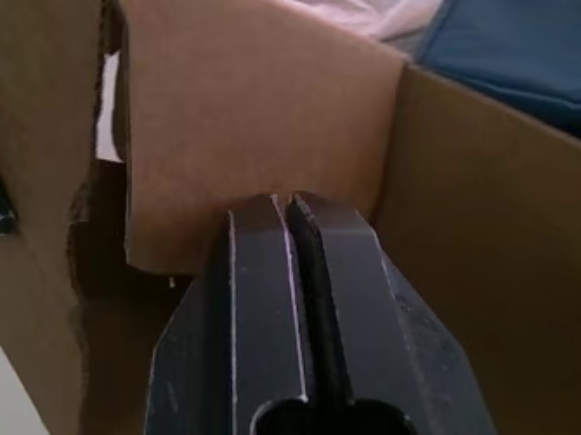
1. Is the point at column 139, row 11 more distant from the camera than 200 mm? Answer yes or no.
no
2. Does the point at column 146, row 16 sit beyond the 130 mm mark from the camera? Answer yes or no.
no
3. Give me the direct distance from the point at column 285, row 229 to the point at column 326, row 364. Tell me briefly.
Somewhere around 23 mm.
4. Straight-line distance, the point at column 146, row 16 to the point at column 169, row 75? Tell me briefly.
Just about 9 mm.
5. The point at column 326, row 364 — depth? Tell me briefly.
65 mm or so.
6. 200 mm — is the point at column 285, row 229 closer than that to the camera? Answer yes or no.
yes
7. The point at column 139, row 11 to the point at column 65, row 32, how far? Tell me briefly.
About 13 mm apart.
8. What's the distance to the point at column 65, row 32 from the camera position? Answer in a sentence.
The point at column 65, row 32 sits about 83 mm away.
